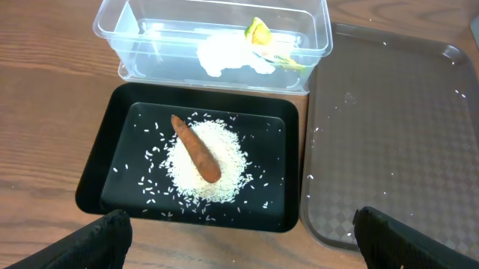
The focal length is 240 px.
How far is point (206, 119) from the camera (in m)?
0.382
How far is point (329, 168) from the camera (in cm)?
36.3
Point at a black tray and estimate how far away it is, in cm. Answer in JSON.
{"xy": [144, 104], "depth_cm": 38.6}
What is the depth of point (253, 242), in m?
0.315
